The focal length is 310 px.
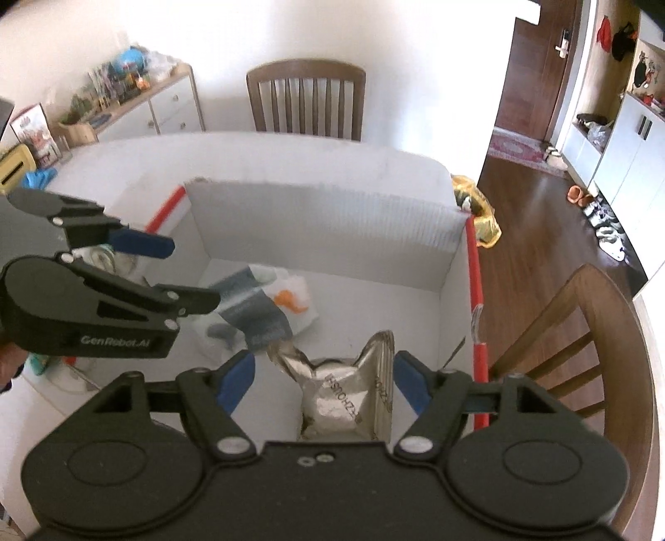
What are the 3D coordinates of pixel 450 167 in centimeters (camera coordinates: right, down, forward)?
(54.4, -50.5, 120.4)

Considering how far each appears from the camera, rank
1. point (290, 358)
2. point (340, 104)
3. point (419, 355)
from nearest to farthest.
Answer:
1. point (290, 358)
2. point (419, 355)
3. point (340, 104)

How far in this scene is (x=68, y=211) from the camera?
143 mm

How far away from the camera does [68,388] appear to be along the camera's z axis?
253 mm

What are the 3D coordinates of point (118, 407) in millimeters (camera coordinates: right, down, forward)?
(-60, 36, 70)

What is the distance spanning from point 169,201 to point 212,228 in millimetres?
62

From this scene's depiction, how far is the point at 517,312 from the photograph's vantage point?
1.171 metres

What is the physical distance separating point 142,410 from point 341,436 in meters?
0.166

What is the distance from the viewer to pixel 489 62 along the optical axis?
0.792 metres

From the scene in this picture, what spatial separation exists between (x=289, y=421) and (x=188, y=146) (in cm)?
58.2

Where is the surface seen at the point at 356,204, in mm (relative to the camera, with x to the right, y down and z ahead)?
(27, -69, 264)

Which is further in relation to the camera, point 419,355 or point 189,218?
point 189,218

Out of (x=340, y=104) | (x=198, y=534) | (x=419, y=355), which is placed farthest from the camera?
(x=340, y=104)

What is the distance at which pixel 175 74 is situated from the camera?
1.001m

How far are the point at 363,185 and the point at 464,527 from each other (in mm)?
454

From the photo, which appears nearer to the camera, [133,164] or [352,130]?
[133,164]

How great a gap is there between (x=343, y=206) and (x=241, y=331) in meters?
0.147

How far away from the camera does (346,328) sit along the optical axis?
299 millimetres

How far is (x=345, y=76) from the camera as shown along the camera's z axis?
918 millimetres

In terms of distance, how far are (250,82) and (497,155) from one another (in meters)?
1.893

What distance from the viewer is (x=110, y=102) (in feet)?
2.892

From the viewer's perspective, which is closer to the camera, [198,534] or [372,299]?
[198,534]

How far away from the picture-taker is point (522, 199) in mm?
1663
